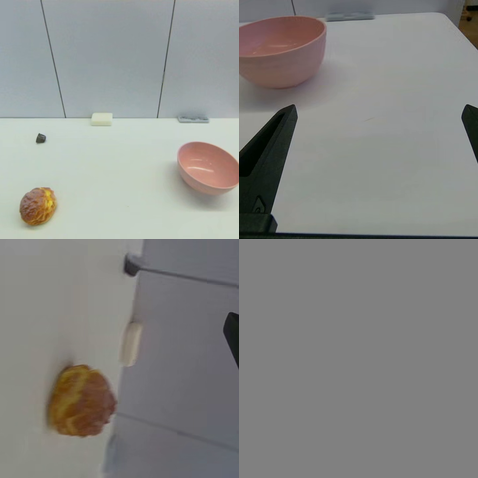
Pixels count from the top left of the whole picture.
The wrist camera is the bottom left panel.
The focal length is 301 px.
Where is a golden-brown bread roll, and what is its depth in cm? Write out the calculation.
Location: (82, 400)
Edges: (70, 435), (94, 369)
Apparent size = √((94 - 70)² + (435 - 369)²) = 70 px
True size ≈ 6.9 cm
Distance = focal length × true size / apparent size = 301 × 6.9 / 70 = 29.7 cm
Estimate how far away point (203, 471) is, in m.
0.77
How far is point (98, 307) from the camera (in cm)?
35.4
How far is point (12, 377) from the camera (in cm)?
20.2
